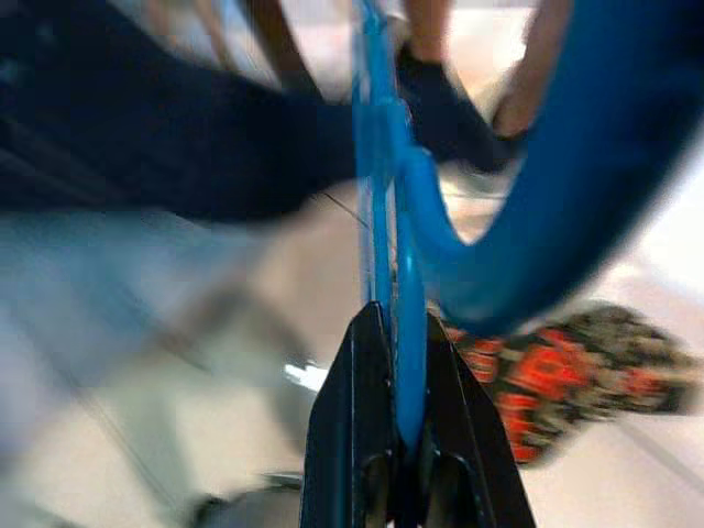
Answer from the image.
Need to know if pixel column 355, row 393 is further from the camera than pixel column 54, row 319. no
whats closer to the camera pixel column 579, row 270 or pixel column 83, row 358 pixel column 579, row 270
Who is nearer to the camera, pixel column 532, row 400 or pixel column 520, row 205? pixel column 520, row 205
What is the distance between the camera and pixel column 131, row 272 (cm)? 87.6 centimeters
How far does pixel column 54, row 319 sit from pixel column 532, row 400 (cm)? 87.8 centimeters
